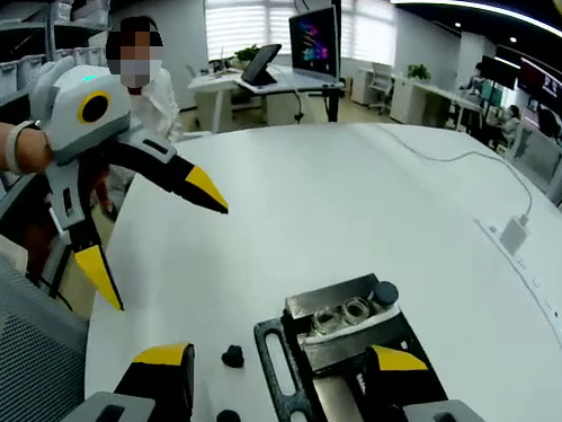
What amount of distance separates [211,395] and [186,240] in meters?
0.18

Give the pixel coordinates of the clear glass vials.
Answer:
(338, 315)

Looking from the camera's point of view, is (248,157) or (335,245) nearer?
(335,245)

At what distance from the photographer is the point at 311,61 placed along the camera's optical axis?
691 millimetres

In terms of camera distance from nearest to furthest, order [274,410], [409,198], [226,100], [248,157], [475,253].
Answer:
[274,410]
[475,253]
[409,198]
[248,157]
[226,100]

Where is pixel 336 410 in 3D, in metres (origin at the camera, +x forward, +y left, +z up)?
(0.114, -0.038, -0.129)

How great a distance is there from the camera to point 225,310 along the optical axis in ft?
0.66

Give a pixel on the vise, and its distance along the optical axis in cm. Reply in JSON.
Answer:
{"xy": [338, 399], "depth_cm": 11.9}

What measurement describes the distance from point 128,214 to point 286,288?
0.27 metres

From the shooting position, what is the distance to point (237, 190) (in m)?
0.36

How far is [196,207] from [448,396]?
14.90 inches

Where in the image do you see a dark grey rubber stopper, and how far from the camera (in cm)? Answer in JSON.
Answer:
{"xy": [385, 291], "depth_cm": 14.8}

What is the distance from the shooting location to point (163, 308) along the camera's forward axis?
200mm

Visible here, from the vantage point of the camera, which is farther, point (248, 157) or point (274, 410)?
point (248, 157)

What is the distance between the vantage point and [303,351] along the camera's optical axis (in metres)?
0.14

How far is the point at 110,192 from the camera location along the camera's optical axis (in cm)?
71.2

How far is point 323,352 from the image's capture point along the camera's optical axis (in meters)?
0.13

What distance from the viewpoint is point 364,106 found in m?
3.96

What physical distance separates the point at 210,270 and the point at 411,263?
0.754 ft

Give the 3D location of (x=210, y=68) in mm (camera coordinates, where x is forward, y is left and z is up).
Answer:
(2894, 988, 2076)
